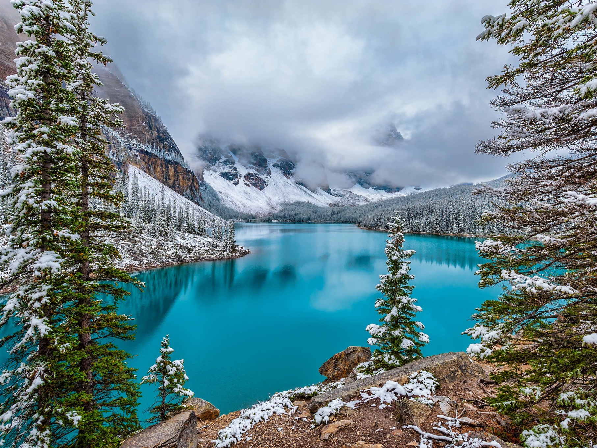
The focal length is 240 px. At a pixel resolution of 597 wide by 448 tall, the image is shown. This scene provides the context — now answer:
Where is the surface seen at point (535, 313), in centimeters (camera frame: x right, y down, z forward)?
(417, 160, 443)

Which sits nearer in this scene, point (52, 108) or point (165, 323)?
point (52, 108)

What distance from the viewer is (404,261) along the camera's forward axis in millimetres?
11041

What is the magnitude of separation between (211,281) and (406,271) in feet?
118

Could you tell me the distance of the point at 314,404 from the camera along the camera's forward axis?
23.1ft

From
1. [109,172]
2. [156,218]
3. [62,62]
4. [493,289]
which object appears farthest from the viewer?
[156,218]

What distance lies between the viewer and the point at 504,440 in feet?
15.5

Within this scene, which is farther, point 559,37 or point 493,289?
point 493,289

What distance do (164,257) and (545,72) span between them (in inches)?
2221

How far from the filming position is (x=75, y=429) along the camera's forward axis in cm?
512

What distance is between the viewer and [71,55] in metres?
6.50

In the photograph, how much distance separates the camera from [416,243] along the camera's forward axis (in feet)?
246

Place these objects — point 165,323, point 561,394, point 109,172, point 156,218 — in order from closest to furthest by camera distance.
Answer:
point 561,394 → point 109,172 → point 165,323 → point 156,218

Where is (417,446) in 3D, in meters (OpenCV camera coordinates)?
(2.32, 4.36, 4.80)

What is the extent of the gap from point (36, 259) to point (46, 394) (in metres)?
3.14

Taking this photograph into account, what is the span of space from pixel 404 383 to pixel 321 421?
2.68 m

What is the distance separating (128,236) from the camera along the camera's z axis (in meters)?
49.4

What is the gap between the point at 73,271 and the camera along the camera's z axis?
6.54 m

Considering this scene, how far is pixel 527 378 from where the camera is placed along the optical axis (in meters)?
4.36

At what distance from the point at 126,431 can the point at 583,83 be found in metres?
12.1

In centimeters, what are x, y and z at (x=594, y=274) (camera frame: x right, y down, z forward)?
(448, 76, 383)

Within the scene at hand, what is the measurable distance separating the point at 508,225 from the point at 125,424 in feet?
37.4

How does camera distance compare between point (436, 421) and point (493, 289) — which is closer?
point (436, 421)
